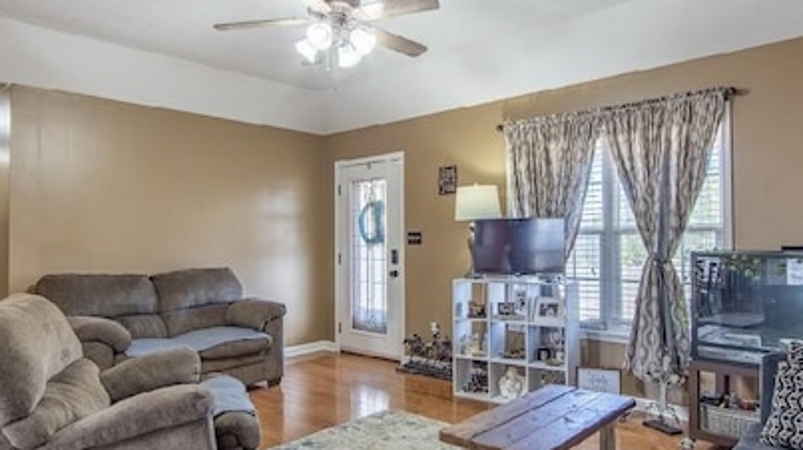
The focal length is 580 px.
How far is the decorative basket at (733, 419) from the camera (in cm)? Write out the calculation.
Edges: (699, 412), (759, 421)
Actual size: about 35.1 cm
Size in pixels = sqrt((759 - 699)^2 + (421 - 412)^2) = 61 px
Depth = focal length * actual size / size in pixels = 580 * 35.1 / 61 = 333.7 cm
